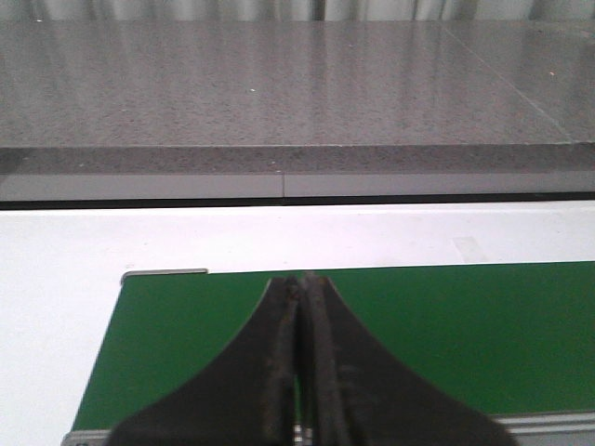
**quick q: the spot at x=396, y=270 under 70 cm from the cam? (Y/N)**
Y

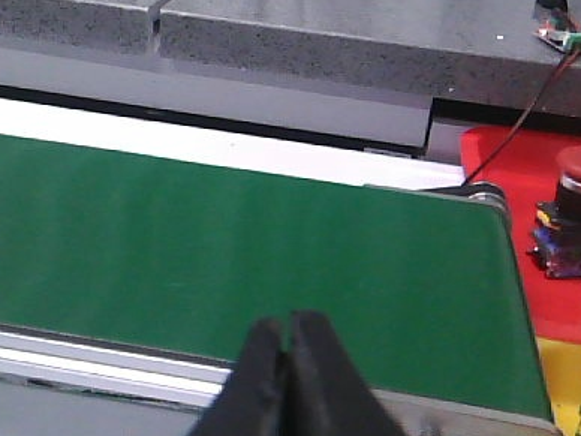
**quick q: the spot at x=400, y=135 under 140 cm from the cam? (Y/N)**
Y

